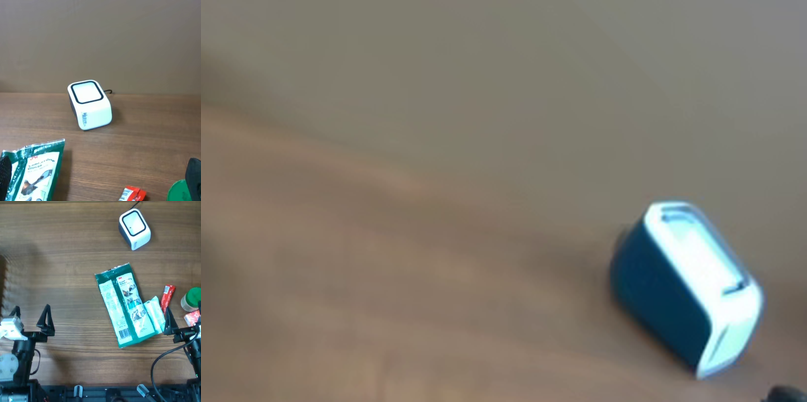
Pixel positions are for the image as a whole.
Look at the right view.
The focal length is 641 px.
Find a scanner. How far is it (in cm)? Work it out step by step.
Position in the image: (687, 289)
Edge pixels: (629, 231), (747, 340)
Size in the image = sqrt((747 - 629)^2 + (340 - 231)^2) = 161 px
Physical size: about 12.7 cm
Distance = focal length * physical size / size in the image = 641 * 12.7 / 161 = 50.6 cm
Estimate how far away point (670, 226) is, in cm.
52.8
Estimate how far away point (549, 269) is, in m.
0.573
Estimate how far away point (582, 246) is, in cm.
64.0
